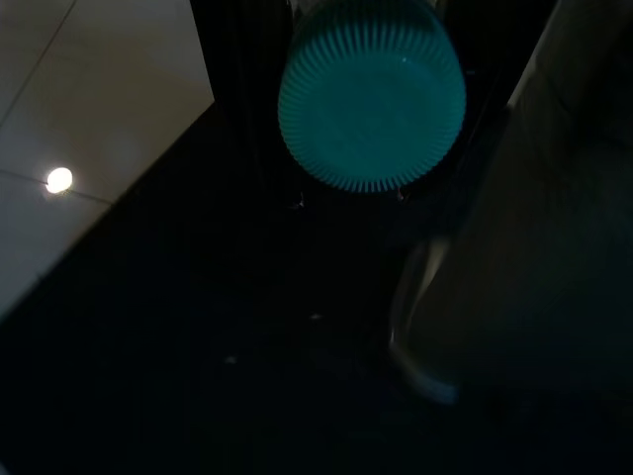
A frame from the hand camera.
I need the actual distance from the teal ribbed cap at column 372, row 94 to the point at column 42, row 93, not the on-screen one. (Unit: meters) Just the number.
1.003
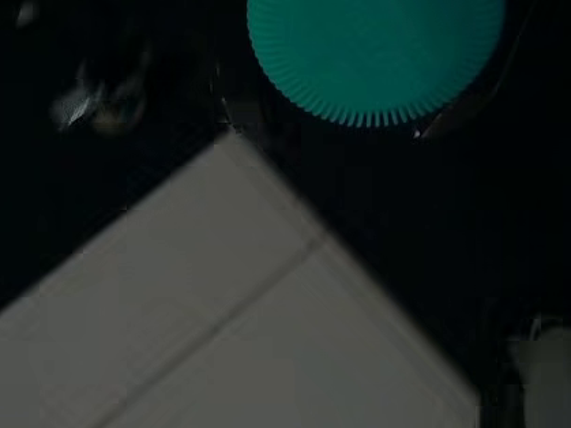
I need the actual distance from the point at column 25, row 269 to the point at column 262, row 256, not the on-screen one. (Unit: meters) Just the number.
0.314
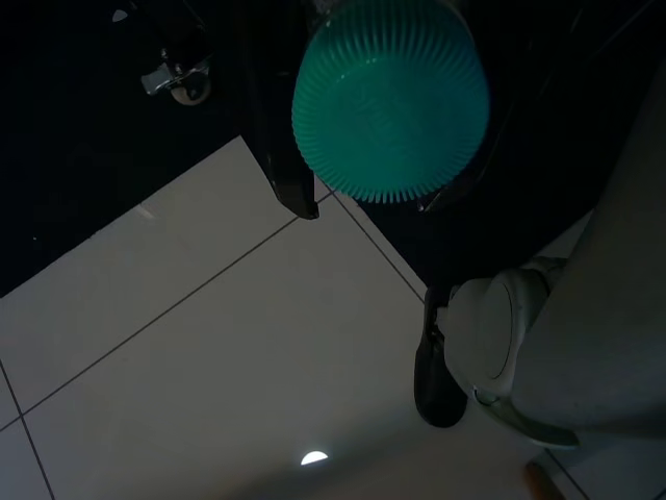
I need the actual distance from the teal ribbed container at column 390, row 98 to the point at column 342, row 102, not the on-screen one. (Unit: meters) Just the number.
0.007
